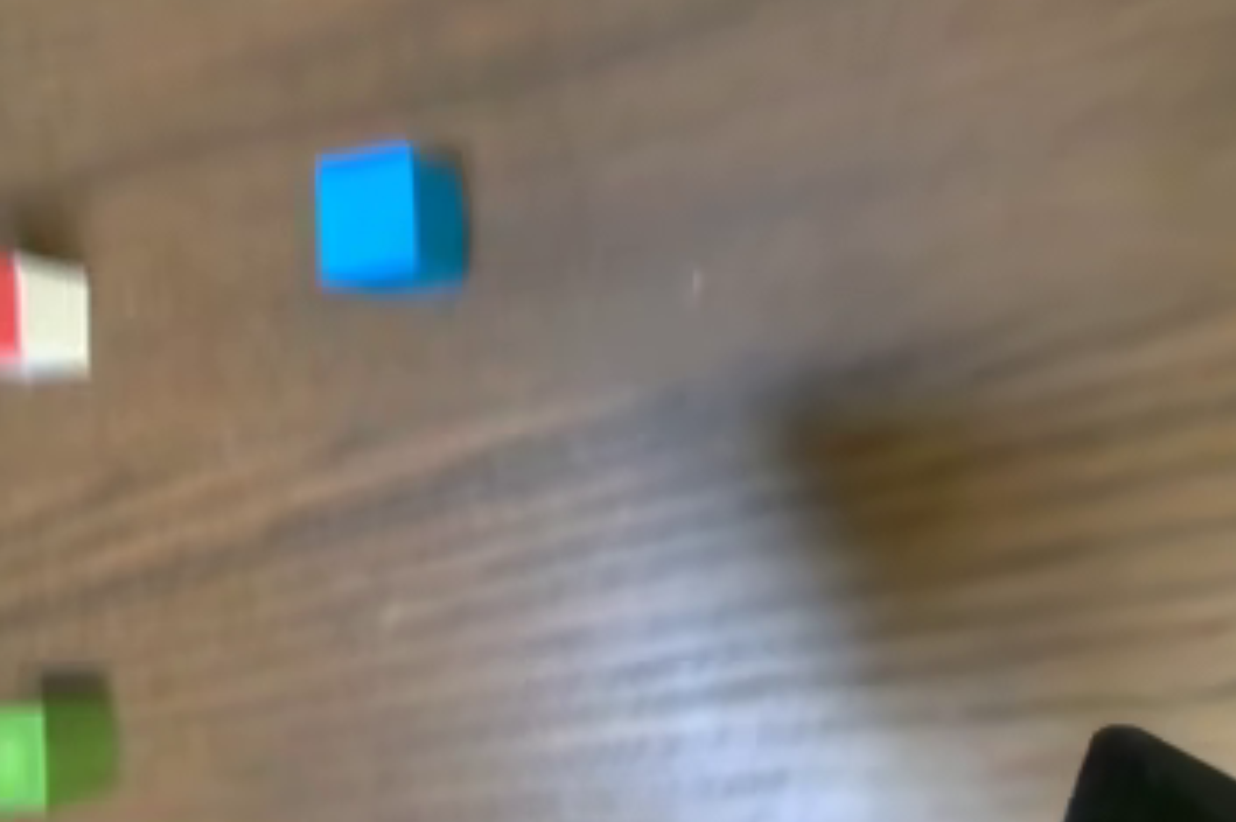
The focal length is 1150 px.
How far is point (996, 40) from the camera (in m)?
0.247
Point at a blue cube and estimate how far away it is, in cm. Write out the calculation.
Pixel: (390, 190)
Endpoints: (390, 145), (390, 292)
Size in the image = 292 - 145 = 147 px
Physical size: about 3.4 cm
Distance from the camera = focal length * physical size / size in the image = 1150 * 3.4 / 147 = 26.6 cm
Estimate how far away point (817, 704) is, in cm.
24.6
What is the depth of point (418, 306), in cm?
29.3
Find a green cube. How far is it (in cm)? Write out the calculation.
Pixel: (40, 757)
Endpoints: (34, 699), (50, 810)
Size in the image = sqrt((50 - 34)^2 + (810 - 699)^2) = 112 px
Physical size: about 2.9 cm
Distance from the camera = focal length * physical size / size in the image = 1150 * 2.9 / 112 = 29.8 cm
